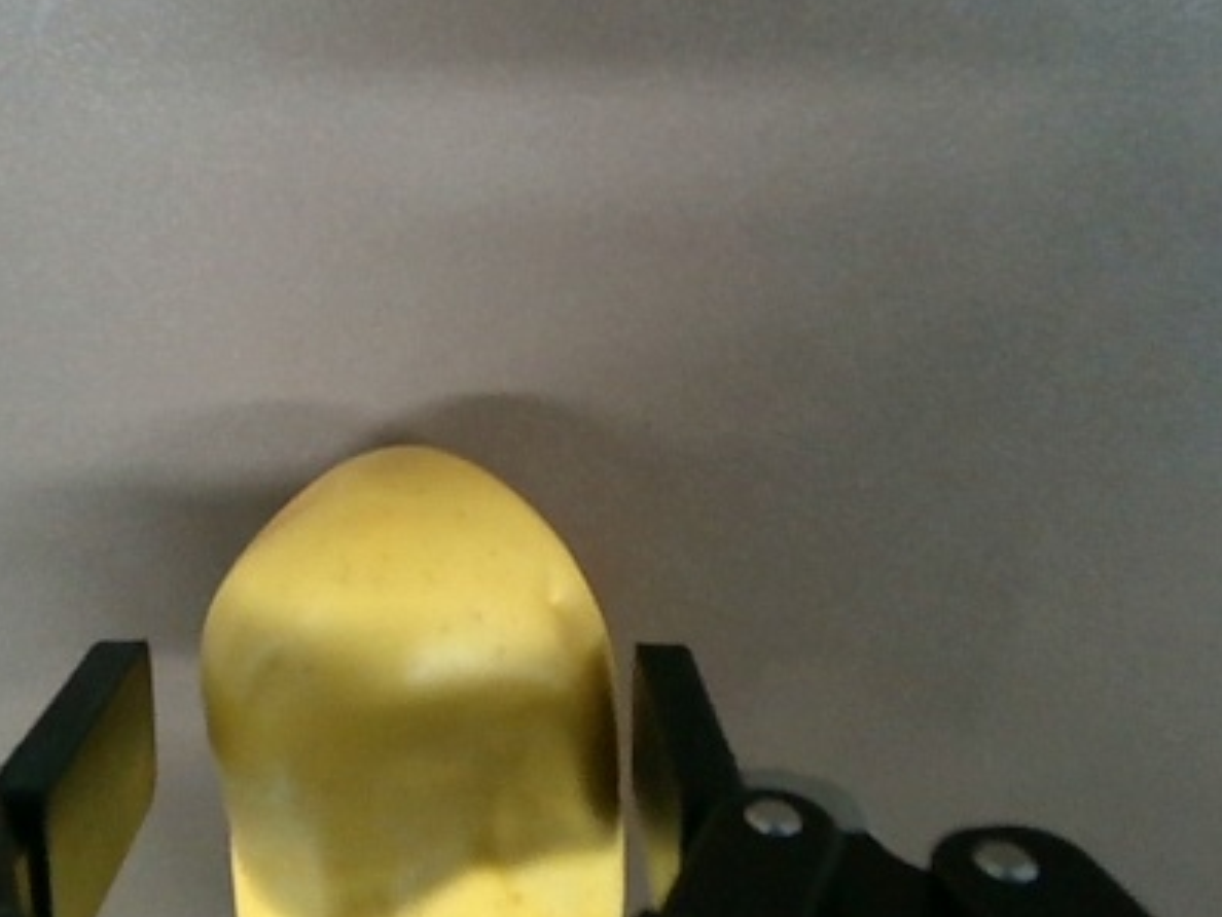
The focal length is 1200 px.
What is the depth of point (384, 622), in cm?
13.0
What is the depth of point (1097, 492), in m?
0.155
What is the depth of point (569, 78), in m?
0.144
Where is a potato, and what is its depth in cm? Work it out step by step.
Location: (411, 751)
Endpoints: (212, 744), (619, 730)
Size in the image = √((619 − 212)² + (744 − 730)²) = 407 px
True size ≈ 4.8 cm
Depth = focal length × true size / size in the image = 1200 × 4.8 / 407 = 14.2 cm
